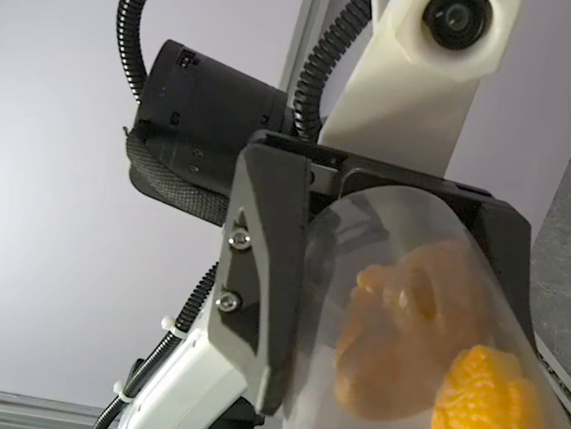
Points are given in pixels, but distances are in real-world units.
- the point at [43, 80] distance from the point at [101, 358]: 32.9 cm
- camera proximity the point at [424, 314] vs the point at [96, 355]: the point at [424, 314]
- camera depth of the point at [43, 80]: 69.3 cm
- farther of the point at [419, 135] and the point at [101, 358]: the point at [101, 358]
